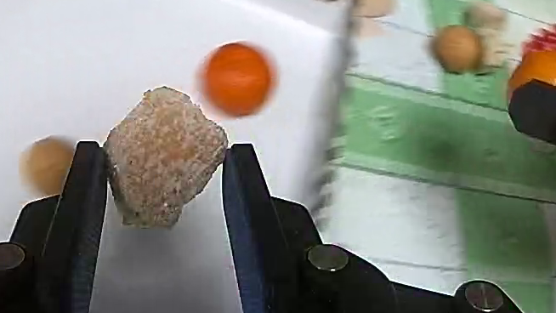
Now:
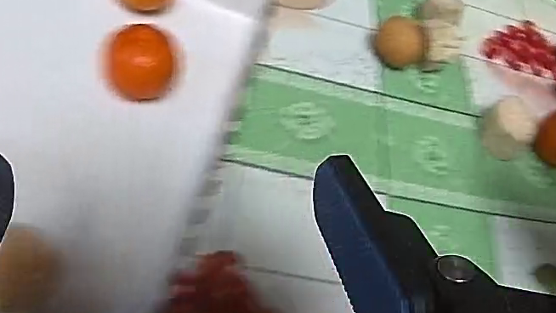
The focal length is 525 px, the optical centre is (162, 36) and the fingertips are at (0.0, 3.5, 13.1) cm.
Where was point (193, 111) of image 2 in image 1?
[292, 121]
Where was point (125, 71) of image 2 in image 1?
[226, 88]
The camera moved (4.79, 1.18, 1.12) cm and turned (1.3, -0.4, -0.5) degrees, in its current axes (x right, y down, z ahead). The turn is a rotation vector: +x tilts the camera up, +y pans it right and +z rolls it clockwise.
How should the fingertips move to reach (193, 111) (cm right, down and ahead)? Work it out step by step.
In image 1: (292, 121)
Lens distortion: small
With the camera's turn undone = (292, 121) rotated by (-1.3, 0.4, 0.5) degrees = (296, 135)
Shift in x = 296 - 193 = 103 px
Pixels from centre = 296 - 162 = 134 px
Depth = (focal length × move right - pixels from centre × move ahead) / shift = (525 × 4.79 - 134 × 1.12) / 103 = (2514.75 - 150.08) / 103 = 2364.67 / 103 = 23.0 cm
Right of the camera = (x - centre x) × depth / focal length = (193 - 162) × 23.0 / 525 = 1.4 cm
Down from the camera = (y - centre y) × depth / focal length = (111 - 36) × 23.0 / 525 = 3.3 cm
From the fingertips = (right, down, depth) - fingertips = (1.4, 3.3, 23.0) - (0.0, 3.5, 13.1) = (1.4, -0.2, 9.9) cm
Between the fingers? no
